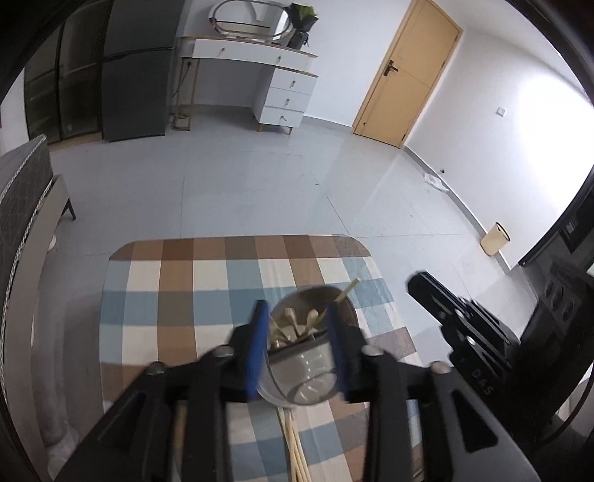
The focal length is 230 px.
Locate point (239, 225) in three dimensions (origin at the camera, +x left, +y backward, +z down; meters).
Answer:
(0.240, -0.950, -0.117)

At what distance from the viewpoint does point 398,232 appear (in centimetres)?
130.9

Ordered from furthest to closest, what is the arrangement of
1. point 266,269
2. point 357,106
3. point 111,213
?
point 357,106
point 111,213
point 266,269

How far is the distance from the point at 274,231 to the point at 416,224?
3.496 ft

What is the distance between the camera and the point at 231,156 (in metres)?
1.276

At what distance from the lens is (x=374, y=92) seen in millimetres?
1932

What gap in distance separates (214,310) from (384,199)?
1.485 meters

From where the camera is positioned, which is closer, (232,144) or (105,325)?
(105,325)

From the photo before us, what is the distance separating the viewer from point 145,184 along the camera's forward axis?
925 millimetres

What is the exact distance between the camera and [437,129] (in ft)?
7.144

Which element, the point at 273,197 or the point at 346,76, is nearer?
the point at 273,197

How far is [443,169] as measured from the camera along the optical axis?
88.76 inches

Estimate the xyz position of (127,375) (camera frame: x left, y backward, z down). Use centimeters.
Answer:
(24.8, -23.2, 18.1)

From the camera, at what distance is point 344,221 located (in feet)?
3.915

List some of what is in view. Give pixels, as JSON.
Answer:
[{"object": "grey inner band", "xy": [303, 362]}]

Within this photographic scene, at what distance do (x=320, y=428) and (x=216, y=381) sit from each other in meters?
0.318

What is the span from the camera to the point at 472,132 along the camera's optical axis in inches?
68.90

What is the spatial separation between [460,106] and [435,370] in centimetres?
313.3
